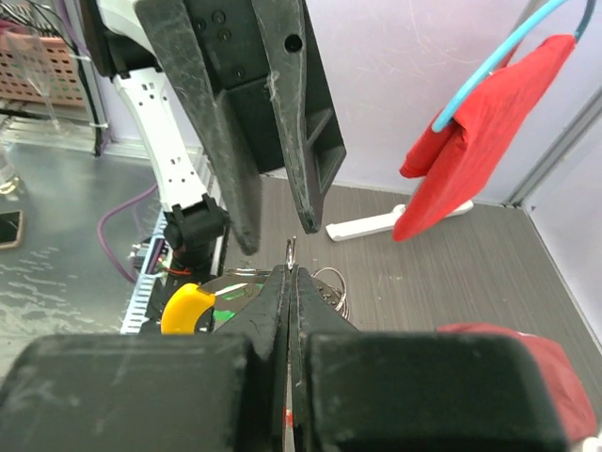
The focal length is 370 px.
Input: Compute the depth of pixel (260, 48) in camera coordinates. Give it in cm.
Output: Pixel (260, 48) sits about 18 centimetres away.
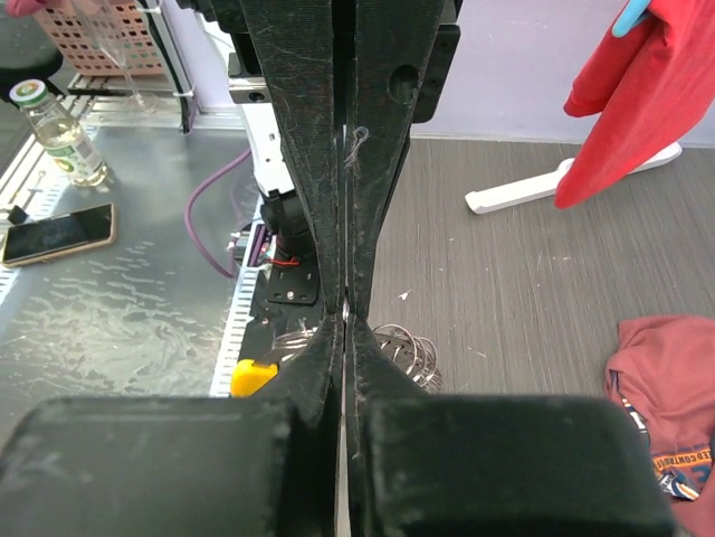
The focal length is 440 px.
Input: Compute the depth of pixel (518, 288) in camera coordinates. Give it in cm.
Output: Pixel (518, 288) sits about 61 centimetres away.
